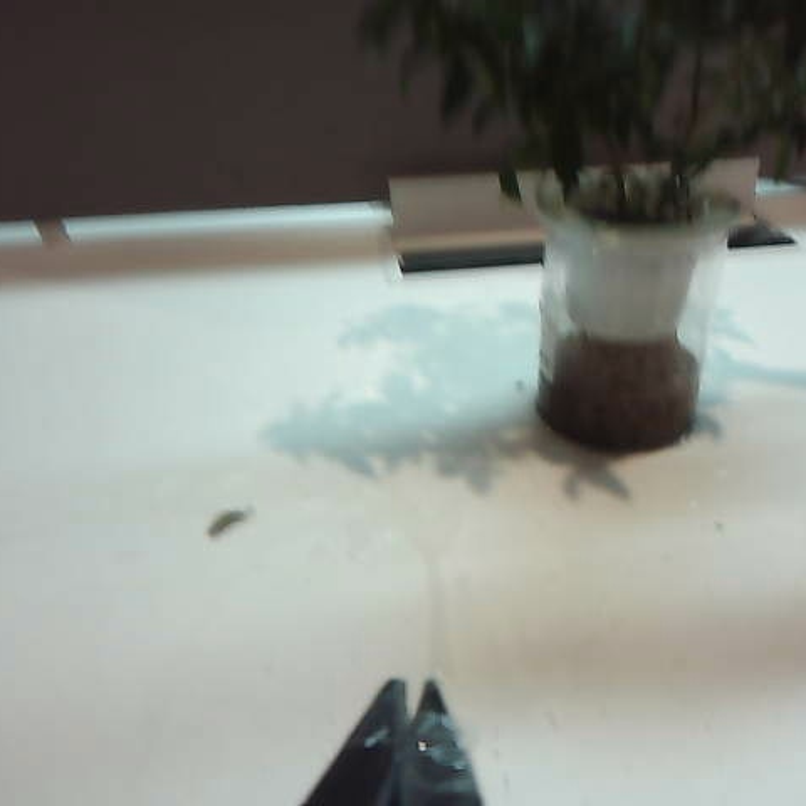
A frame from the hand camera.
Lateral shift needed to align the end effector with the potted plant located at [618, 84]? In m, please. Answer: right: 0.060
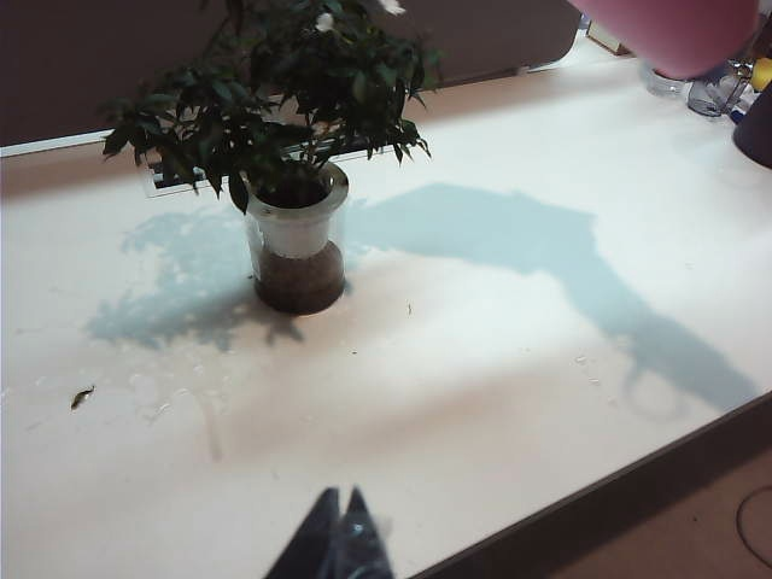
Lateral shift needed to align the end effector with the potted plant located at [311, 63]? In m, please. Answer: left: 0.059
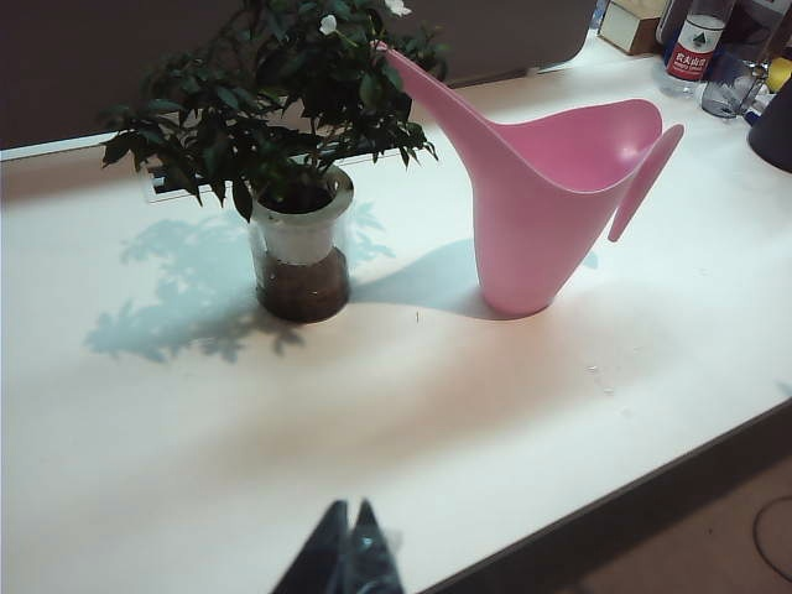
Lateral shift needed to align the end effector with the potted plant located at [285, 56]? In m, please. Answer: left: 0.086
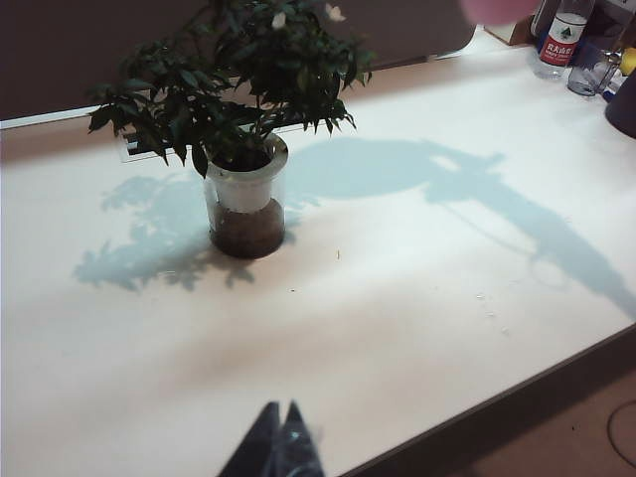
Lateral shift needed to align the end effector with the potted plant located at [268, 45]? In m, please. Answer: left: 0.049
